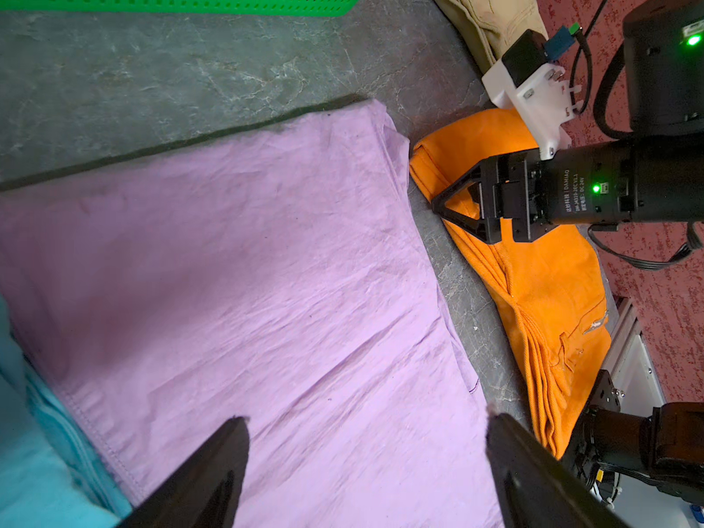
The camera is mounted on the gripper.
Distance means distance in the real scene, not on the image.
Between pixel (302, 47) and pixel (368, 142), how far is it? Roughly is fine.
~4 in
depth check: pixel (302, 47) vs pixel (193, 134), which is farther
Pixel (302, 47)
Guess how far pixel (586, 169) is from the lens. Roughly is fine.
~8 in
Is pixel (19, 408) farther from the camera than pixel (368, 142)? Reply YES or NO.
NO
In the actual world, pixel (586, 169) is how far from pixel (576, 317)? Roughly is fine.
~10 in
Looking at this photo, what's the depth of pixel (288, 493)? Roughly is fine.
~7 in
